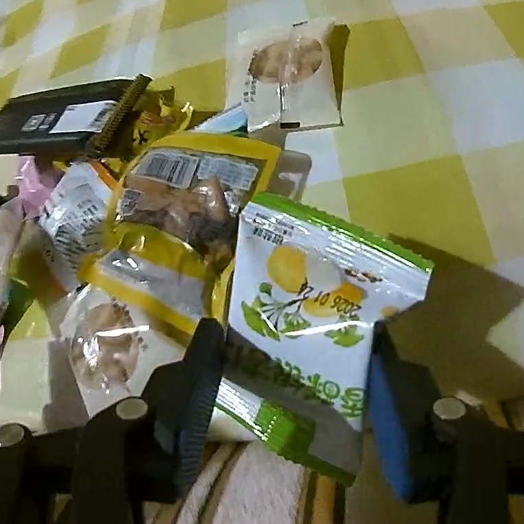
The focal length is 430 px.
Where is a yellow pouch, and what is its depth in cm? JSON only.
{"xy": [180, 198], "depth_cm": 17.9}
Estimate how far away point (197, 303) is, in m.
0.171
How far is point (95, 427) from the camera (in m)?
0.073
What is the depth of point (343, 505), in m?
0.111
